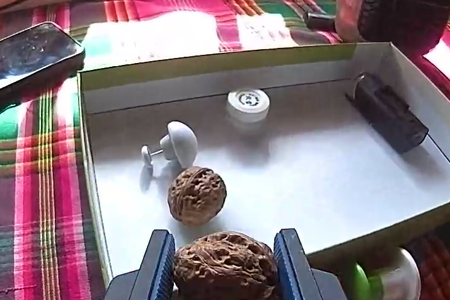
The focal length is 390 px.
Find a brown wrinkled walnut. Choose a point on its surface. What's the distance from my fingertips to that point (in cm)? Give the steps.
Where the fingertips would meet: at (221, 243), depth: about 13.1 cm
Brown wrinkled walnut: at (224, 275), depth: about 9.7 cm
Ahead = object depth - fingertip depth = 9.7 - 13.1 = -3.4 cm
Right of the fingertips: about 0.1 cm
Down from the fingertips: about 0.0 cm
Distance = sqrt(ahead^2 + right^2 + down^2) = sqrt((-3.4)^2 + 0.1^2 + 0.0^2) = 3.4 cm
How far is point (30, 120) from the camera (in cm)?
23.8
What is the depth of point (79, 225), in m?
0.188
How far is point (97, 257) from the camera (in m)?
0.177
